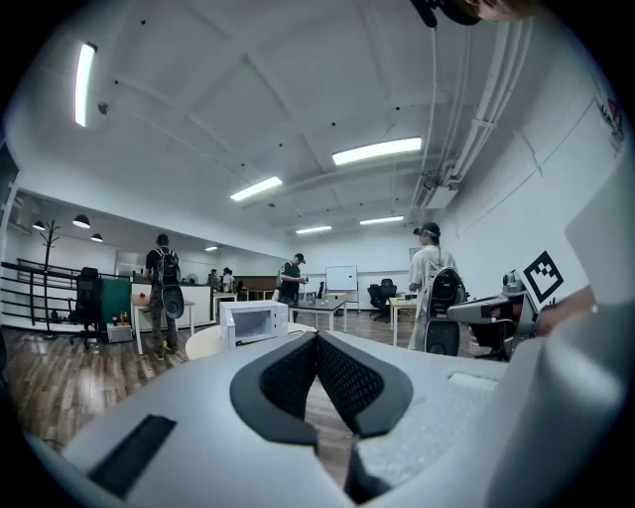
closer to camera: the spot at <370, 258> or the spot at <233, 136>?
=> the spot at <233, 136>
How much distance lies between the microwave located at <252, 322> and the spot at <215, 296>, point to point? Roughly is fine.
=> 3.2 m
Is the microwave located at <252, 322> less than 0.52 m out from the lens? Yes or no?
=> no
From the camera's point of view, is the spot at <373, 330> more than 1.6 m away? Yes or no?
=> yes
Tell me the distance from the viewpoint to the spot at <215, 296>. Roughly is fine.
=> 3.4 m
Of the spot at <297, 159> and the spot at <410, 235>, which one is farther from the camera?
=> the spot at <410, 235>
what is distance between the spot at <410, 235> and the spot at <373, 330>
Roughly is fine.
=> 3.8 m
